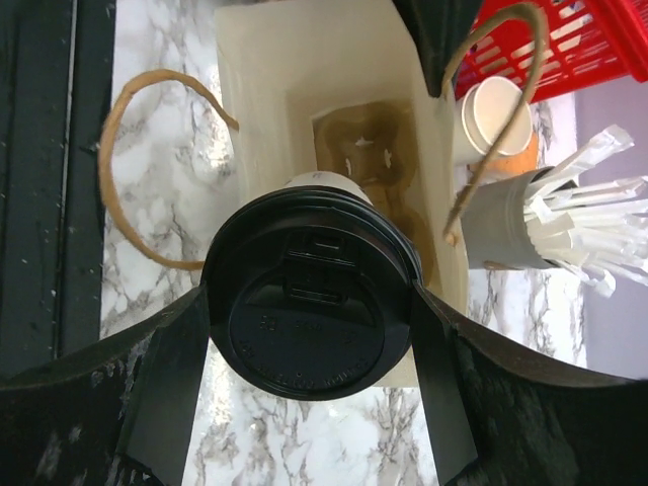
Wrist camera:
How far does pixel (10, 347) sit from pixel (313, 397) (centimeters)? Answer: about 32.9 centimetres
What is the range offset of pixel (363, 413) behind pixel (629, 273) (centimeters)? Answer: about 10.0 centimetres
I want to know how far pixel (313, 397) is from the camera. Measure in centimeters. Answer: about 16.1 centimetres
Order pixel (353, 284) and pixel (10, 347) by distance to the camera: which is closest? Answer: pixel (353, 284)
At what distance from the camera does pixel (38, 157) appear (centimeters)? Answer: about 36.4 centimetres
